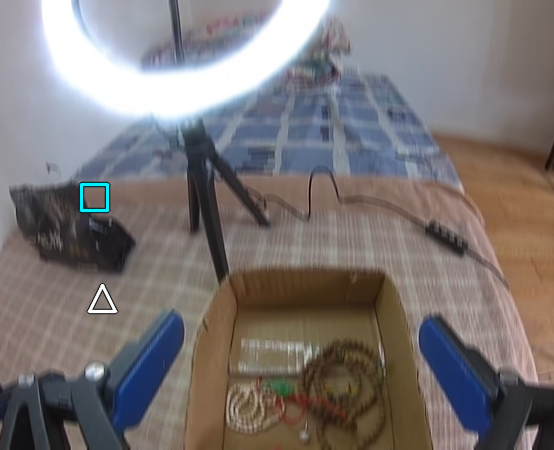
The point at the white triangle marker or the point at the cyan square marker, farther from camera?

point at the cyan square marker

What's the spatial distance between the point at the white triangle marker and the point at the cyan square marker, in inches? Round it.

12

